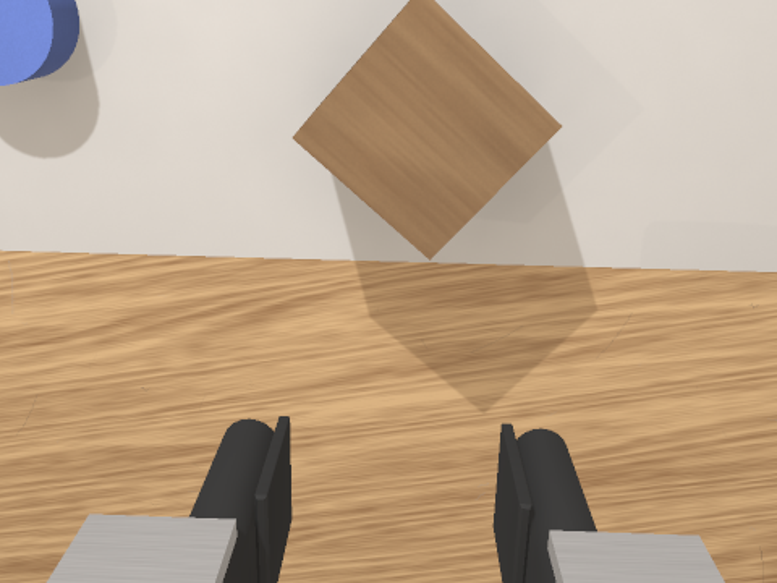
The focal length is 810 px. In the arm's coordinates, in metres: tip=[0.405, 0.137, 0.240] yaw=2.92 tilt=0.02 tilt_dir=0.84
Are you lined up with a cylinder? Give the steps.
Cylinder: pixel (4, 36)
Spot straight below the gripper: (406, 217)
Gap right in the image ≈ -0.126 m
Gap up in the image ≈ 0.059 m
Image right, in the arm's axes = (cos(yaw), sin(yaw)) = (cos(2.92), sin(2.92)) = (-0.976, 0.220)
Image up, in the arm's axes = (-sin(yaw), cos(yaw)) = (-0.220, -0.976)
Move = gap right × image right + gap up × image up = -0.126 × (-0.976, 0.220) + 0.059 × (-0.220, -0.976) = (0.110, -0.085) m
Target = tip + move = (0.405, 0.137) + (0.110, -0.085) = (0.515, 0.052) m
Length of the move = √(0.110² + (-0.085)²) = 0.139 m
Lined up (within 0.02 m)? 0.139 ≥ 0.02, so no
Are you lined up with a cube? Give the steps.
Cube: pixel (426, 127)
Spot straight below the gripper: (406, 217)
Gap right in the image ≈ 0.004 m
Gap up in the image ≈ 0.041 m
Image right, in the arm's axes = (cos(yaw), sin(yaw)) = (cos(2.92), sin(2.92)) = (-0.976, 0.220)
Image up, in the arm's axes = (-sin(yaw), cos(yaw)) = (-0.220, -0.976)
Move = gap right × image right + gap up × image up = 0.004 × (-0.976, 0.220) + 0.041 × (-0.220, -0.976) = (-0.013, -0.039) m
Target = tip + move = (0.405, 0.137) + (-0.013, -0.039) = (0.392, 0.098) m
Length of the move = √((-0.013)² + (-0.039)²) = 0.041 m
Lined up (within 0.02 m)? 0.041 ≥ 0.02, so no
